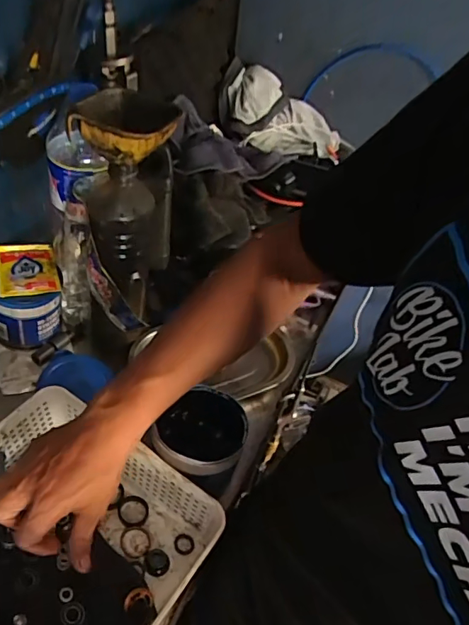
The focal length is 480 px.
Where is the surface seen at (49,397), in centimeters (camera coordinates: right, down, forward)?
(-21.0, 9.6, 49.5)

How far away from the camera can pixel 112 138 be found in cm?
45.6

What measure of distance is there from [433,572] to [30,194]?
2.057 feet

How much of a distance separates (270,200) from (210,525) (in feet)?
1.929

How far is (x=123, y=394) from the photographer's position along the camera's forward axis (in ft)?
1.351

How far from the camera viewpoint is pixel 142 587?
43.5 centimetres

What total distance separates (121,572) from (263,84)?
86.7 centimetres

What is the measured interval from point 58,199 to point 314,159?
54.3 cm

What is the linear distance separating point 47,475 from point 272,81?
851 mm

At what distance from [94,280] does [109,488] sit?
0.265 metres

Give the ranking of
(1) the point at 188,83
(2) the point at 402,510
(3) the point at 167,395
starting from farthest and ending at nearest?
(1) the point at 188,83 > (3) the point at 167,395 > (2) the point at 402,510

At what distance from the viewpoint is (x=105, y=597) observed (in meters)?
0.420

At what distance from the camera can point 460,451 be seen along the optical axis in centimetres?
22.5

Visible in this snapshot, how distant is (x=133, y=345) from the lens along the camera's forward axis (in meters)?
0.656

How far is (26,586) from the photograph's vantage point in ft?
1.347

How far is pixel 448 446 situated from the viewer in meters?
0.229

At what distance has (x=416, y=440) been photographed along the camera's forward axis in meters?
0.244

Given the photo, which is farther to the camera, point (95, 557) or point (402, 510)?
point (95, 557)

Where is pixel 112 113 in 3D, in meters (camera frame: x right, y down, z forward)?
(-0.138, -0.206, 0.529)

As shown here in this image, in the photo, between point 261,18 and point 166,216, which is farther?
point 261,18

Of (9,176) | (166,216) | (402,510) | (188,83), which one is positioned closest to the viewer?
(402,510)

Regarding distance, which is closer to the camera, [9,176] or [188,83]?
[9,176]

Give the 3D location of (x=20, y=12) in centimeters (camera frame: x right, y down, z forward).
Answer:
(-21.3, -28.4, 47.4)
